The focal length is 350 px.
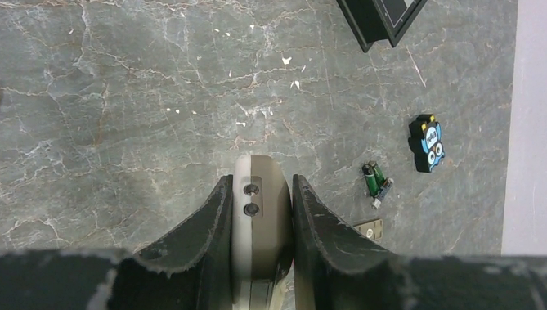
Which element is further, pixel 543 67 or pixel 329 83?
pixel 543 67

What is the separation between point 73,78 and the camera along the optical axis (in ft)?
0.713

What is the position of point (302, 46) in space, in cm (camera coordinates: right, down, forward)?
(2.8, -10.5, 33.7)

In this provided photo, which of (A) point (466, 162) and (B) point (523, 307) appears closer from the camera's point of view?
(B) point (523, 307)

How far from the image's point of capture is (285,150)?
1.091ft

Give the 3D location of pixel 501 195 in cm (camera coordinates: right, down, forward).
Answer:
(44.5, 7.8, 69.4)

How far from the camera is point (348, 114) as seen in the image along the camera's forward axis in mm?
387

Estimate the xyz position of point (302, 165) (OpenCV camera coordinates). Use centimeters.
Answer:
(2.9, 1.0, 34.9)

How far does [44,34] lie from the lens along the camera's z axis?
0.675ft

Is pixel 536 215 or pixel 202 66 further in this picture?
pixel 536 215

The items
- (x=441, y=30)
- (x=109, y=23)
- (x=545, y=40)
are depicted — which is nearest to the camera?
(x=109, y=23)

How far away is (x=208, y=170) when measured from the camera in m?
0.283

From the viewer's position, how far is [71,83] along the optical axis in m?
0.217

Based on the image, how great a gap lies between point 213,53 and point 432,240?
42.5 centimetres

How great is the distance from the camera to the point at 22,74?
7.91 inches

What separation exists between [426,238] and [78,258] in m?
0.546

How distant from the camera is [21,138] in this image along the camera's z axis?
0.667 feet

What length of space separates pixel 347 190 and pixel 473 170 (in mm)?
335

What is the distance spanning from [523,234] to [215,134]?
712 millimetres

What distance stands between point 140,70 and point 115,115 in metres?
0.036

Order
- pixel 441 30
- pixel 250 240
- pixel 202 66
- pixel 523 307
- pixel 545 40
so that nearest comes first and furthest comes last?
pixel 523 307 → pixel 250 240 → pixel 202 66 → pixel 441 30 → pixel 545 40

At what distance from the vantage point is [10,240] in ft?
0.671

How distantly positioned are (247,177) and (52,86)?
0.160m
